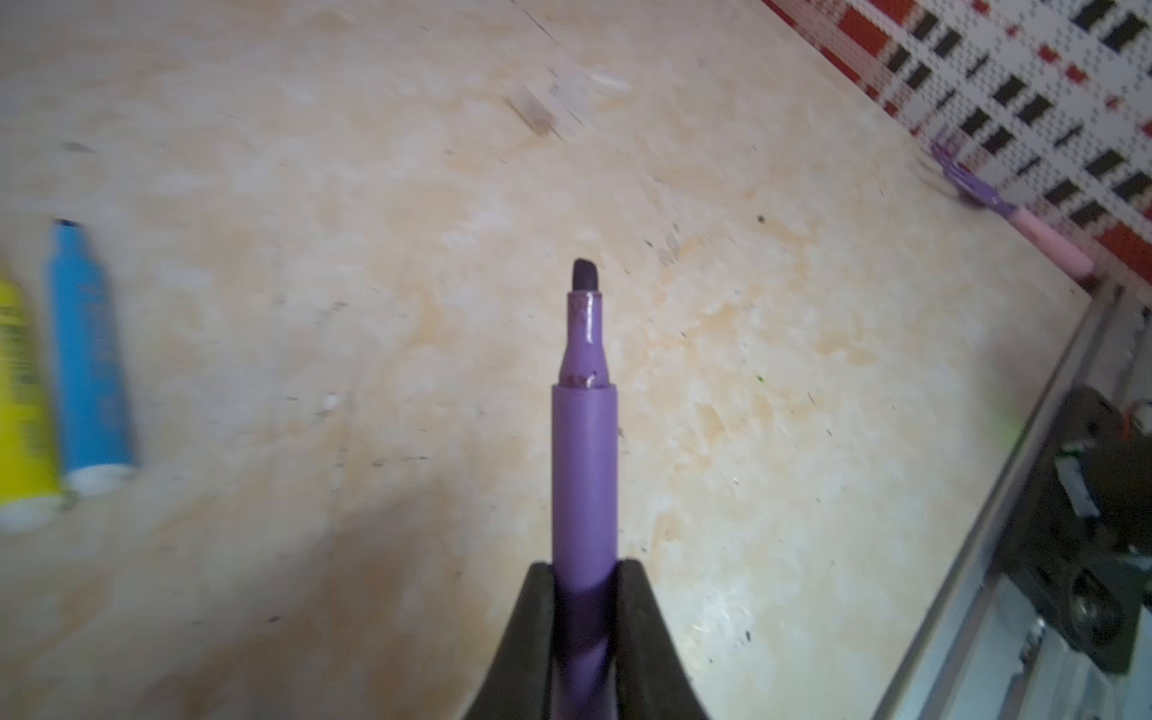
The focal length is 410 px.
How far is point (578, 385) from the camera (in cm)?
7.9
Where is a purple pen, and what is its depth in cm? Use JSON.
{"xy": [573, 401], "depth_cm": 7.7}
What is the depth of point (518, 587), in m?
0.167
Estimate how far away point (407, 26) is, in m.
0.313
